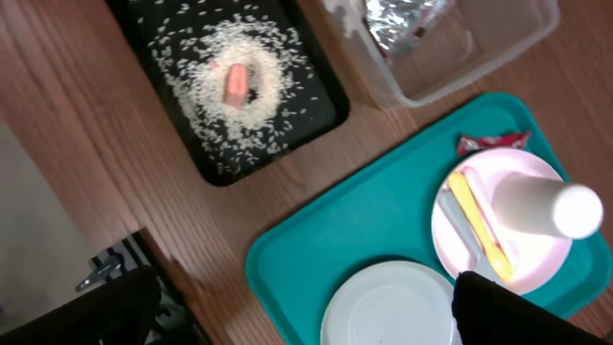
What lateral correction lines the TCP up with the black tray near 327,114?
Answer:
right 0.9in
What lateral correction lines the TCP up with the yellow utensil near 458,185?
Answer:
right 7.3in
What lateral correction lines the TCP up with the red wrapper near 513,140?
Answer:
right 10.1in
From where this photo was taken, how far away is the yellow utensil near 458,185?
Answer:
15.1in
20in forward along the gripper axis — would that still leave it short of the red wrapper near 513,140?
Answer:
no
